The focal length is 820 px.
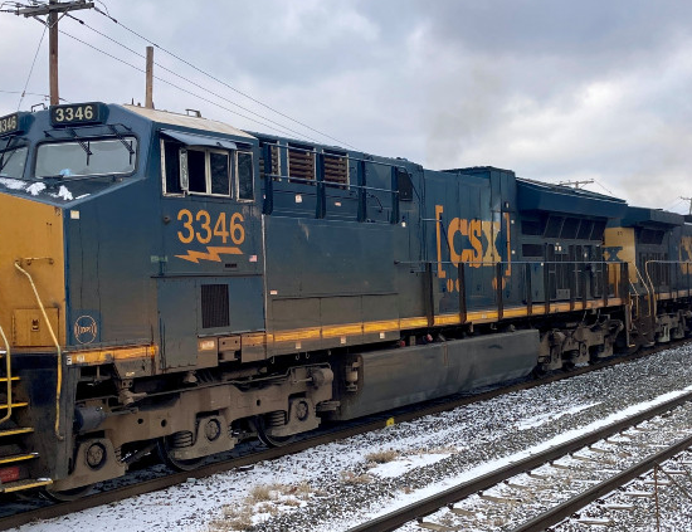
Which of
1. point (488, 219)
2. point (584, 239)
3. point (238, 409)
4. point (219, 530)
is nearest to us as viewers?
point (219, 530)

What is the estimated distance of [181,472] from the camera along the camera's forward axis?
29.5ft

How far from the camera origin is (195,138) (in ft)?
28.8

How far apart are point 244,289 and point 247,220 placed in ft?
2.64

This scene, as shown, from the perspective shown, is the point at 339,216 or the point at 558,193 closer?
the point at 339,216

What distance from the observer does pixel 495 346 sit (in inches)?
551

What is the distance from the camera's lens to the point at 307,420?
1066cm

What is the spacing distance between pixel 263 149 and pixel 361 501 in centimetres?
436

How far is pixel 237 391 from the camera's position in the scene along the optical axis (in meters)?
9.47

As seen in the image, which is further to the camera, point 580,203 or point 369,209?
point 580,203

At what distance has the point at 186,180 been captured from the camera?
8859 millimetres

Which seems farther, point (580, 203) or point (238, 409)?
point (580, 203)

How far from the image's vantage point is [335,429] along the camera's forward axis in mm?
11565

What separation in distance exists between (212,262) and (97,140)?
173 centimetres

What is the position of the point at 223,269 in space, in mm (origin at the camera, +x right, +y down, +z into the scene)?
(-1366, 47, 9241)

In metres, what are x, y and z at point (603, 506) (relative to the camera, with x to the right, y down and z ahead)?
(2.47, 2.31, 7.62)

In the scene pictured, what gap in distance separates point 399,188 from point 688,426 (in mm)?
5413

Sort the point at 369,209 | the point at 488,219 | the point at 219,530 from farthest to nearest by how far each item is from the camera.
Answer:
the point at 488,219 → the point at 369,209 → the point at 219,530

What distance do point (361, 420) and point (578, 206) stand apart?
25.7 feet

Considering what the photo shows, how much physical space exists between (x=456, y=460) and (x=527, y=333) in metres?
5.97

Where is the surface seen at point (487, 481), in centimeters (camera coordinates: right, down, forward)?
(147, 223, 832)

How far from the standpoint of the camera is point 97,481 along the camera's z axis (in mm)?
7983

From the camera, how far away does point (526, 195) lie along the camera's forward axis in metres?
16.2
